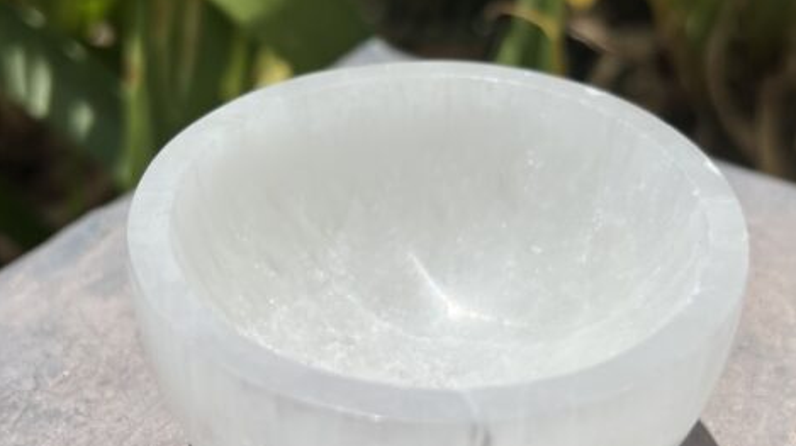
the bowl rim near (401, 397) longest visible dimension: 2.9in
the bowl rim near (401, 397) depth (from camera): 9.6in
